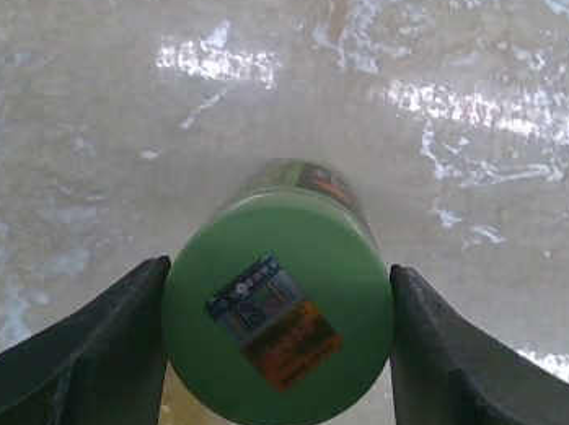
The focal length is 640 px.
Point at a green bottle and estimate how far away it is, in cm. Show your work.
Position in the image: (277, 292)
Edges: (206, 225), (369, 387)
Span in the image = sqrt((369 - 206)^2 + (387 - 225)^2) = 230 px
Physical span: about 4.8 cm
Depth = focal length * physical span / span in the image = 640 * 4.8 / 230 = 13.4 cm
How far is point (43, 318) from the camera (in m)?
0.25
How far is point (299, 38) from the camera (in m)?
0.23
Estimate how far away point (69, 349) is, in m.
0.09
